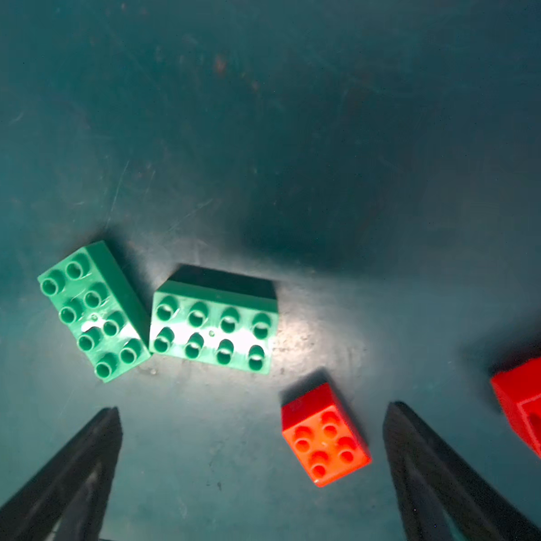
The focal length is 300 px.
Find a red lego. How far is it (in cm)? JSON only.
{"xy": [318, 431], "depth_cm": 16.0}
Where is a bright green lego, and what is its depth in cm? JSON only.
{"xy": [87, 288], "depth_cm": 15.6}
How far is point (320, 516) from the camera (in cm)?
19.1
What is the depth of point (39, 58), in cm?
15.6
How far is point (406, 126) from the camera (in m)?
0.148
